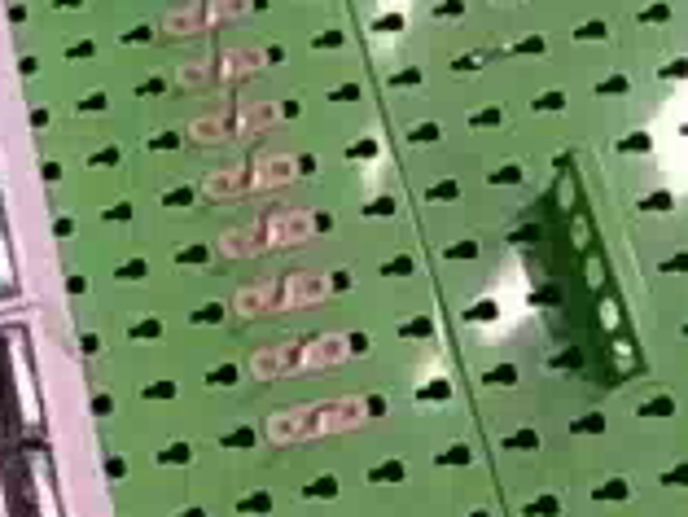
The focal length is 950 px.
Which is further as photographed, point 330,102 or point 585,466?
point 330,102

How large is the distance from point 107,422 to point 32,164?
21.0 centimetres

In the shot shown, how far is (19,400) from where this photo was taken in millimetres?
548

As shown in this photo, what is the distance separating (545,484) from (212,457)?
9.48 inches

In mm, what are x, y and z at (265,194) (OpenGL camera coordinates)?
(-65, 50, -765)

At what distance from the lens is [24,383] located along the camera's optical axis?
1.808 ft

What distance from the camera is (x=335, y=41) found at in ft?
2.684

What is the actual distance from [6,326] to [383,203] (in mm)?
330

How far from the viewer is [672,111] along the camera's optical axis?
0.811 metres

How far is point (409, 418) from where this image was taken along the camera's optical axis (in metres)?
0.722

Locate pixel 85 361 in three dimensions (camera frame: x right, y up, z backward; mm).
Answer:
(-200, -79, -715)

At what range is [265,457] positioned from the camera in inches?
27.78

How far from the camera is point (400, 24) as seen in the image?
829mm

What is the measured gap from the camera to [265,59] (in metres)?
0.800

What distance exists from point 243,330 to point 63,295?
0.462ft

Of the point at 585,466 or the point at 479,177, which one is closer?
the point at 585,466

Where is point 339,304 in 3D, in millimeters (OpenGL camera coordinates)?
(-6, -36, -742)

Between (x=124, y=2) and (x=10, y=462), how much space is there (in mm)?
434

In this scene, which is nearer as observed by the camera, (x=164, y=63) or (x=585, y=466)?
(x=585, y=466)

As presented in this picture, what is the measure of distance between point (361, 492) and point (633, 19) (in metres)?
0.433

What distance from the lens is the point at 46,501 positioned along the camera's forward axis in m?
0.535
